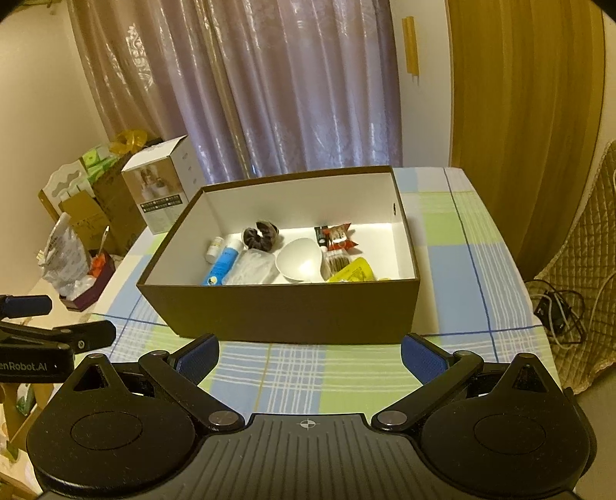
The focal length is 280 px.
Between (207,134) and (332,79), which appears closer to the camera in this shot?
(332,79)

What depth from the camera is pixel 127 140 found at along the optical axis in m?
1.333

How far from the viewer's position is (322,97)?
128.9 cm

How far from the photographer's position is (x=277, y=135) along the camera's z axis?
57.31 inches

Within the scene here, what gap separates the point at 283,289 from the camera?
0.285 metres

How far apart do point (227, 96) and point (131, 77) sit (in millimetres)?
703

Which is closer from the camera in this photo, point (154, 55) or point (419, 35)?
point (419, 35)

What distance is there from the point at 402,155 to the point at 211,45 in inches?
45.07

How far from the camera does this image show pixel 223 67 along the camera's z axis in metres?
1.160

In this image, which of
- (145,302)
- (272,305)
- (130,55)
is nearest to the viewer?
(272,305)

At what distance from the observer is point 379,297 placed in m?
0.279

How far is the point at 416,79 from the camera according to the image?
0.796 meters

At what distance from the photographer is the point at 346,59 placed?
1.115 meters

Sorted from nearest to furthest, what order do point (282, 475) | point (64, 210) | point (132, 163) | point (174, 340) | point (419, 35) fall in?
1. point (282, 475)
2. point (174, 340)
3. point (132, 163)
4. point (419, 35)
5. point (64, 210)

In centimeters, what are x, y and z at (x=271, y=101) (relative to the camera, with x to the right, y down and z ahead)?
(-18.6, -85.3, 131.9)

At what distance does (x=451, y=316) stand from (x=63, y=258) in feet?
4.470

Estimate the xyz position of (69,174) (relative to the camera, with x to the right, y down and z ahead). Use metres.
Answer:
(-1.285, -0.491, 1.097)

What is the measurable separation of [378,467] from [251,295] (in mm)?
266

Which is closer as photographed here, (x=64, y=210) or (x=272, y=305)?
(x=272, y=305)

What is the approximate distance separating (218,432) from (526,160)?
32.98 inches

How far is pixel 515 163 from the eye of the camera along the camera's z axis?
571 mm

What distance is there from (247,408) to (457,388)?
0.301m

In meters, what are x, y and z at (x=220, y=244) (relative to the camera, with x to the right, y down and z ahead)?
(-0.159, -0.039, 0.515)
